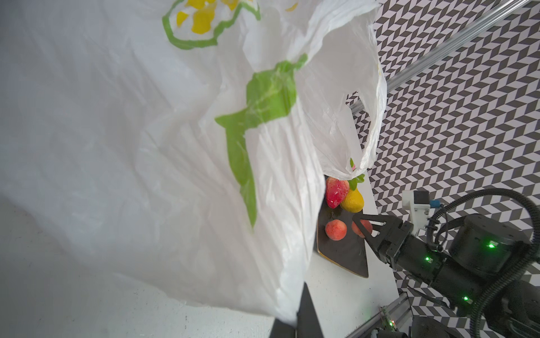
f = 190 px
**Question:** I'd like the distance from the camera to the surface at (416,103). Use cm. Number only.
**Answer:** 74.1

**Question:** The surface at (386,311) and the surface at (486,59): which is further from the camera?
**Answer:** surface at (486,59)

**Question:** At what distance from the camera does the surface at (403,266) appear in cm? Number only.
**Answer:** 32.0

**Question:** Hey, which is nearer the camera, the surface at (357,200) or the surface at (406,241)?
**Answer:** surface at (406,241)

